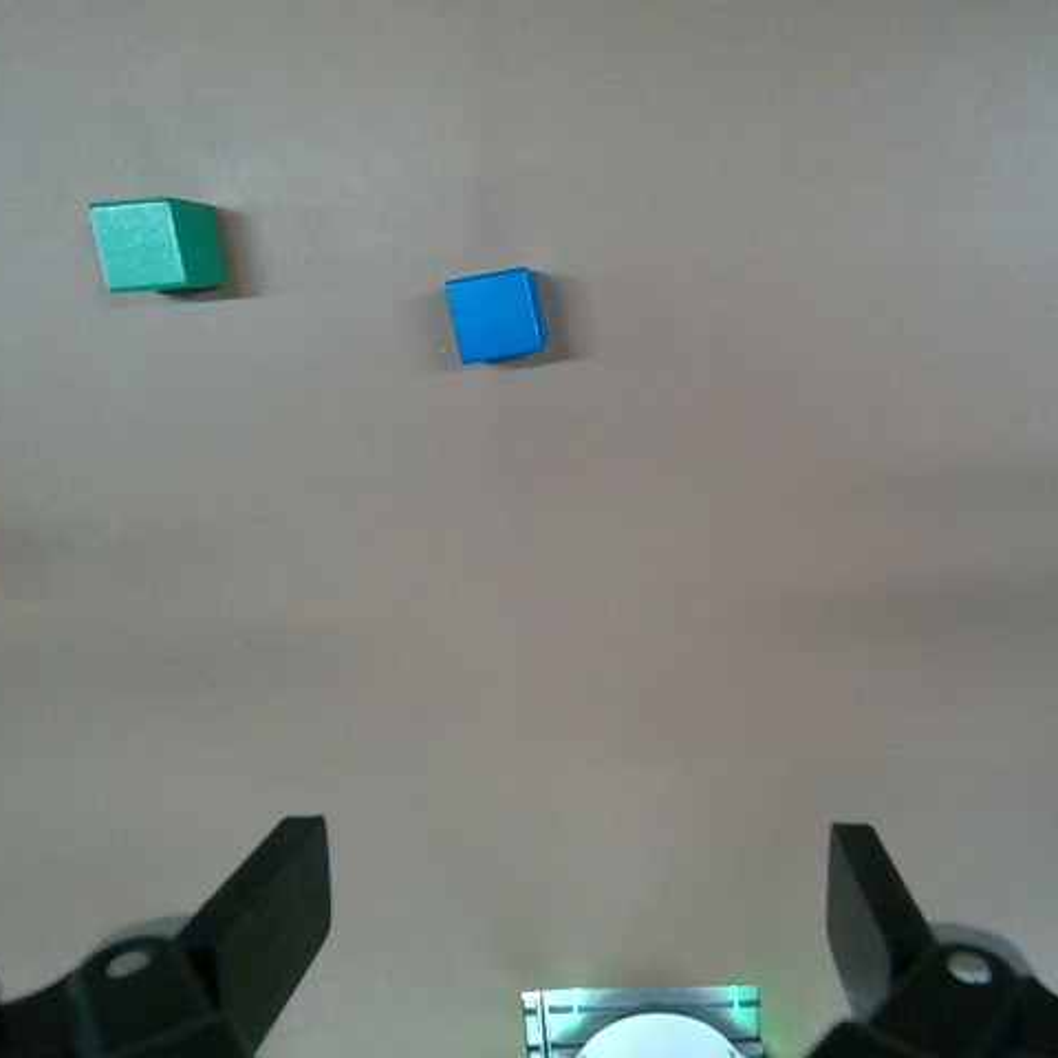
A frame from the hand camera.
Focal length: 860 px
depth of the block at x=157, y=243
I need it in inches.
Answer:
19.1 in, roughly.
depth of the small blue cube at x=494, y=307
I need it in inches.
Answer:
19.8 in, roughly.
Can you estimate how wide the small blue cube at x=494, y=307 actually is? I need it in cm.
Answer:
I'd estimate 5.2 cm.
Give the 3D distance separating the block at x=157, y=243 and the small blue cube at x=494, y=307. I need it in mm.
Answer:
Around 195 mm.
